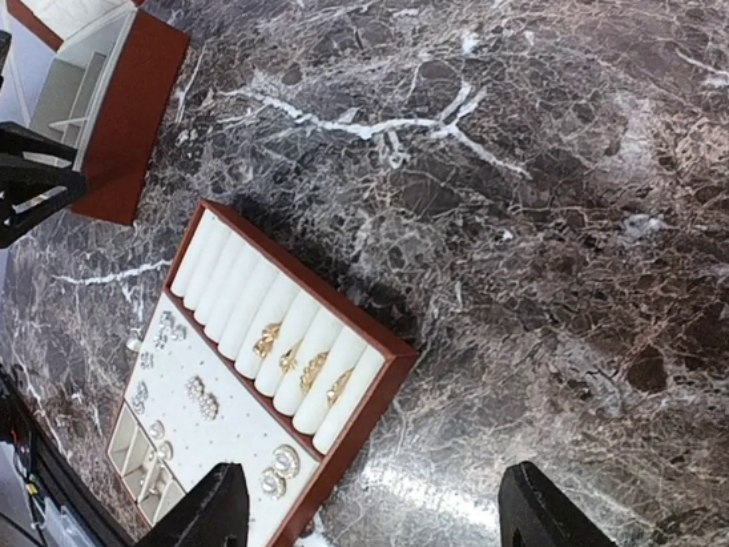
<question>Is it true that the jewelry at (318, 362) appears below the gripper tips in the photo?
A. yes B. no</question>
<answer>B.</answer>
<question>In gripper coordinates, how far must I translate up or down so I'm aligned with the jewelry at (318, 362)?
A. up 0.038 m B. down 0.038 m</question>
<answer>B.</answer>
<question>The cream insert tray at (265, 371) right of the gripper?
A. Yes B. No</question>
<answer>B.</answer>
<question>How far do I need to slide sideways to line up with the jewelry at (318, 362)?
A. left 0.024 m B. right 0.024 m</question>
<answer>A.</answer>
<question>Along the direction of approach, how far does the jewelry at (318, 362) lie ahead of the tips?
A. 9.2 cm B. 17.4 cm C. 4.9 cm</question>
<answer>A.</answer>
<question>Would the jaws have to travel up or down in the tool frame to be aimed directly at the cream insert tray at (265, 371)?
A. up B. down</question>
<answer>B.</answer>
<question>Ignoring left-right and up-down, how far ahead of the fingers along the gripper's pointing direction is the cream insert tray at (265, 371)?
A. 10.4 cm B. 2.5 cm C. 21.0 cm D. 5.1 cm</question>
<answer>A.</answer>
